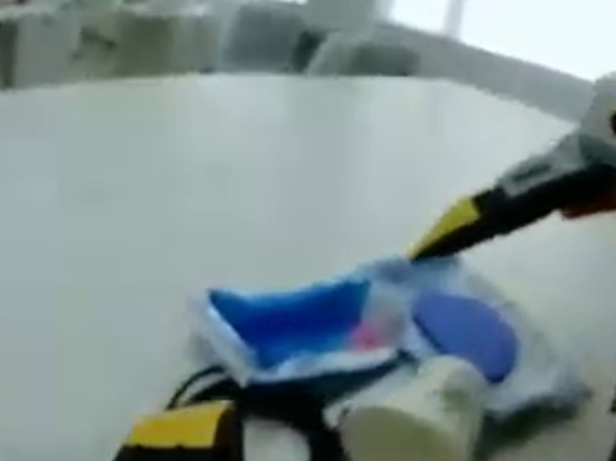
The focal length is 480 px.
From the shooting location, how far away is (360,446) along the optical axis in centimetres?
23.7

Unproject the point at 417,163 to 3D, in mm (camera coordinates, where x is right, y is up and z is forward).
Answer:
(189, 118, 812)

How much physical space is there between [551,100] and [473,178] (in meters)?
1.832

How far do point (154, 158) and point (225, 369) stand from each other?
43.9 cm

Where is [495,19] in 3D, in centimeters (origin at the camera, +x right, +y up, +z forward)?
(98.2, 119.0, 232.3)

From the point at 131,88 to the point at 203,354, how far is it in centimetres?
86.0

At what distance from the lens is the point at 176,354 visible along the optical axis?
1.094ft

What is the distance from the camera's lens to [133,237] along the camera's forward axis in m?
0.467

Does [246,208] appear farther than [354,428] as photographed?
Yes

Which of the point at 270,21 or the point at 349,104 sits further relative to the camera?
the point at 270,21

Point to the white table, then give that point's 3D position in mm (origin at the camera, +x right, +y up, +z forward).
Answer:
(160, 163), at (-213, 89, 650)

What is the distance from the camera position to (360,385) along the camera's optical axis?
325mm

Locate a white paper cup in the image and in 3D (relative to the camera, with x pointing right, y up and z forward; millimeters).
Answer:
(408, 437), at (44, -103, 220)

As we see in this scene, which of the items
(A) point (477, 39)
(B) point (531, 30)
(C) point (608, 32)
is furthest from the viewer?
(A) point (477, 39)

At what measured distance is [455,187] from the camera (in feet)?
2.385

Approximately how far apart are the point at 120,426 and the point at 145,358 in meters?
0.063

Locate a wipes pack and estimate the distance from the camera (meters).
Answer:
(473, 331), 0.369 meters

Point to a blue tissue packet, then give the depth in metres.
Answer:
[295, 322], 0.327 metres

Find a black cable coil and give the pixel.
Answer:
(270, 457)

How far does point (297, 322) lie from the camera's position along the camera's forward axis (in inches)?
12.94

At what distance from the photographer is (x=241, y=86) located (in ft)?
3.907

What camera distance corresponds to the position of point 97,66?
3683mm
